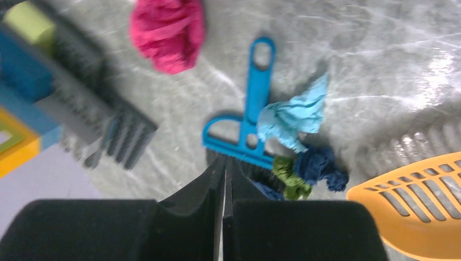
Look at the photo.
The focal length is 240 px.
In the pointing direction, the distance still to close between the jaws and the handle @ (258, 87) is 7 cm.
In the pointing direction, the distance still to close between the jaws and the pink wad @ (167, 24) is 7 cm.
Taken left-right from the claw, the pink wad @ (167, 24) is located 4 cm to the left.
